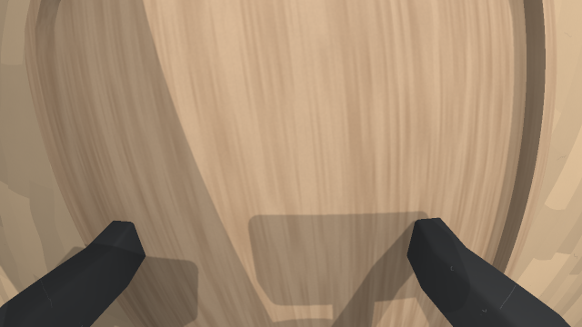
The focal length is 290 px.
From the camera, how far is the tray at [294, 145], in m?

0.077 m.

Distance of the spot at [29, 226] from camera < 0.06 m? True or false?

False.

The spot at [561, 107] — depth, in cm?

7.2 cm.

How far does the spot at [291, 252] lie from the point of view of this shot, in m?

0.090 m.

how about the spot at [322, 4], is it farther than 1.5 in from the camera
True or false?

True.

